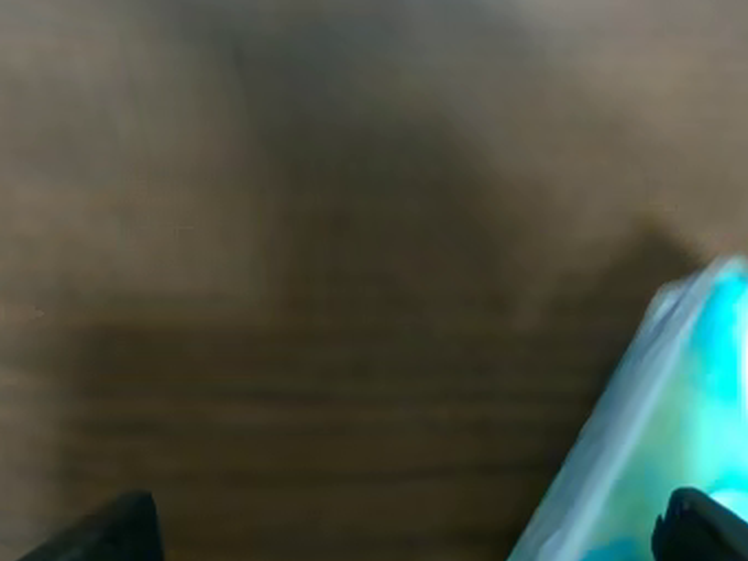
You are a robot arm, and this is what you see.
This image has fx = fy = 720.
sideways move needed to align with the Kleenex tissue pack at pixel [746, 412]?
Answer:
Right: 2.2 inches.
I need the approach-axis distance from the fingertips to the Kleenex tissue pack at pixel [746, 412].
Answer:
About 0.9 inches.
